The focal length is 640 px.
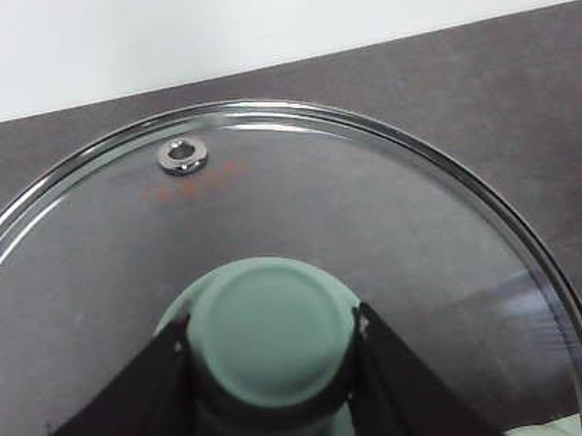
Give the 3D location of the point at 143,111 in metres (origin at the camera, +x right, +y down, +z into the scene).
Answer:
(-0.134, -0.097, 0.572)

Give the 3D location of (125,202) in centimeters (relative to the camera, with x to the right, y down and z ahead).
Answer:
(-4.4, -0.4, 16.9)

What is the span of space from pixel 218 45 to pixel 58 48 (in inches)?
5.40

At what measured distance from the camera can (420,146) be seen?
0.578 ft

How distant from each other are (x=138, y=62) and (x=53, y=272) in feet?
1.387

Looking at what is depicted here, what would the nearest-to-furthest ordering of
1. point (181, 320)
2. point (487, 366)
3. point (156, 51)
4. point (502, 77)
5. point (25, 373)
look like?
point (181, 320) → point (25, 373) → point (487, 366) → point (156, 51) → point (502, 77)

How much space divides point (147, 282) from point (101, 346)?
0.065 ft

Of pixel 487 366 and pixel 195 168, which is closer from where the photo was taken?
pixel 195 168

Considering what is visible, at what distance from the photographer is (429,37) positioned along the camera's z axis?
633 millimetres

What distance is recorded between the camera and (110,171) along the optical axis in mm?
167

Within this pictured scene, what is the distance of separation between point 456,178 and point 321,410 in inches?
3.54

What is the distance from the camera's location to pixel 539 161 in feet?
1.820

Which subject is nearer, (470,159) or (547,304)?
(547,304)

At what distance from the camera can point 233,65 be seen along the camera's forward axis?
0.591 metres

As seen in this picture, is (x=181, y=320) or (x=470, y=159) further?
(x=470, y=159)

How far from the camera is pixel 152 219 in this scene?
17.1 cm

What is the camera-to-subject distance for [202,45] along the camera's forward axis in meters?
0.559

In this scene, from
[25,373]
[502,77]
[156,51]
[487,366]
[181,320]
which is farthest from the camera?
[502,77]

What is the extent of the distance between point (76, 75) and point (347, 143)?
42.9 centimetres

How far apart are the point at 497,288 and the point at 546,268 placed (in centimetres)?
1.4

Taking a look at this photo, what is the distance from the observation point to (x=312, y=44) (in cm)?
60.1

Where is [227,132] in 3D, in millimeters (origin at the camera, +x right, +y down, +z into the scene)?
(-17, -24, 173)

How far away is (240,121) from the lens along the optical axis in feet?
0.570
